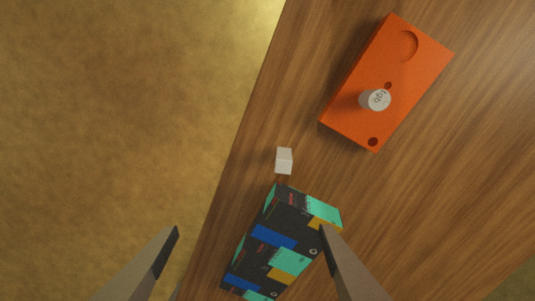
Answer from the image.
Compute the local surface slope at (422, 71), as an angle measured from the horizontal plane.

0 deg

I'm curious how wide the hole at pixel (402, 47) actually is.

3 cm

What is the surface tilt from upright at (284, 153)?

0 deg

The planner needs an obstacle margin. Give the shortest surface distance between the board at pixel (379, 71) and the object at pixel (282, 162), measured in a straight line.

6 cm

